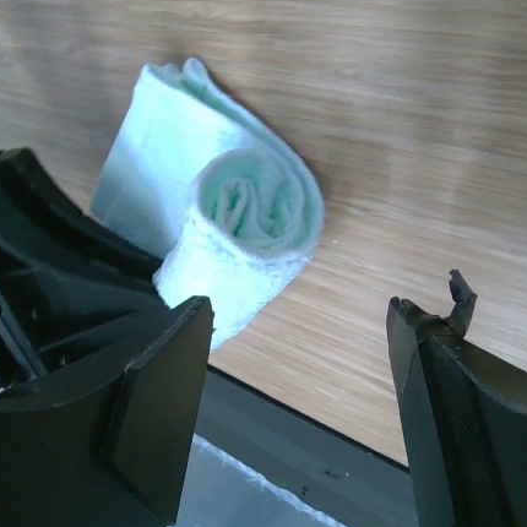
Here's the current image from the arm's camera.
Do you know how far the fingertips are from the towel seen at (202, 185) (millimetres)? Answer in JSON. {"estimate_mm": 59}
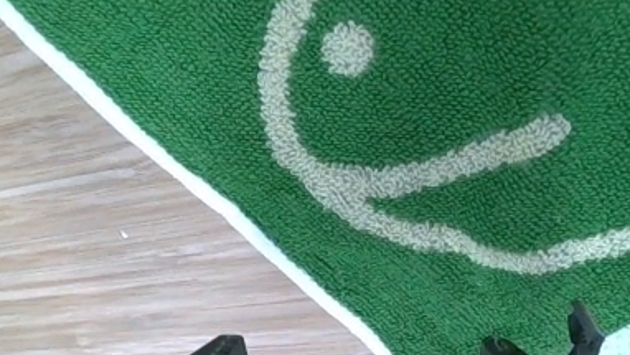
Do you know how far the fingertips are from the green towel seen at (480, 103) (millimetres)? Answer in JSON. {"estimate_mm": 62}
